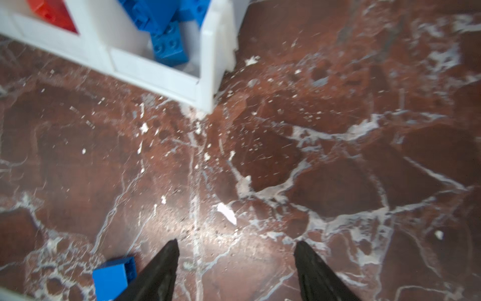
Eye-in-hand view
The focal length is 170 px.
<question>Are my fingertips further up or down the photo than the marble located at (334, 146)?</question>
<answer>down</answer>
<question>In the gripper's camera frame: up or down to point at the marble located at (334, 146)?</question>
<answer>up</answer>
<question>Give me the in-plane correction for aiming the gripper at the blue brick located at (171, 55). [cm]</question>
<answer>6.9 cm to the left; 9.2 cm up</answer>
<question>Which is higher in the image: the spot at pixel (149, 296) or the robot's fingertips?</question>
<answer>the robot's fingertips</answer>
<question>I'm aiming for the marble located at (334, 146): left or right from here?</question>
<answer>right</answer>
